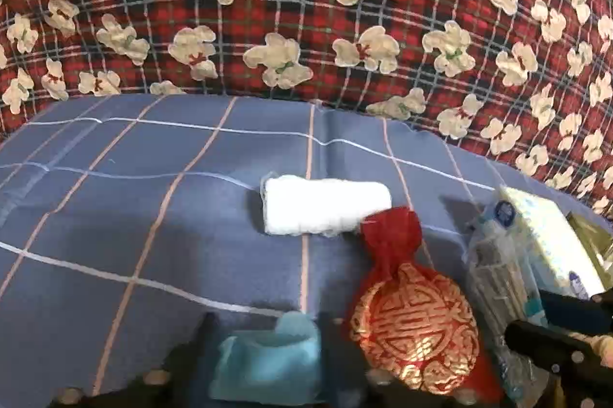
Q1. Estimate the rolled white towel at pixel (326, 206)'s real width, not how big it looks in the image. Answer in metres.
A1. Approximately 0.035 metres

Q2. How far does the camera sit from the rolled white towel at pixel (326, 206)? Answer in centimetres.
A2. Approximately 16.6 centimetres

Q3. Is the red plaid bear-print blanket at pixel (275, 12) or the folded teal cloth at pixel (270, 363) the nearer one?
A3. The folded teal cloth

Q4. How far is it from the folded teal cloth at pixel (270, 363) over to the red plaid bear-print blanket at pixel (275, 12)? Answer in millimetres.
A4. Approximately 310 millimetres

